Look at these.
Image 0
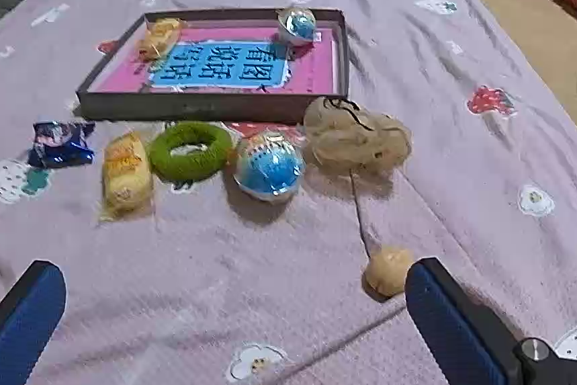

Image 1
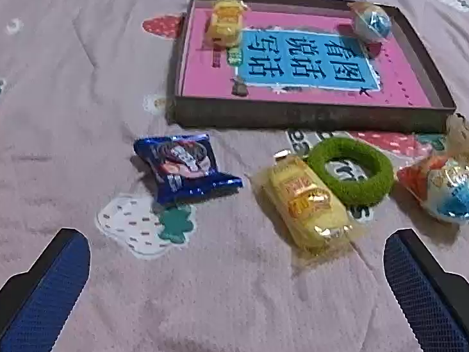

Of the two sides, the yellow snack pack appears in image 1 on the right.
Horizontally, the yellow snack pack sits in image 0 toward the left.
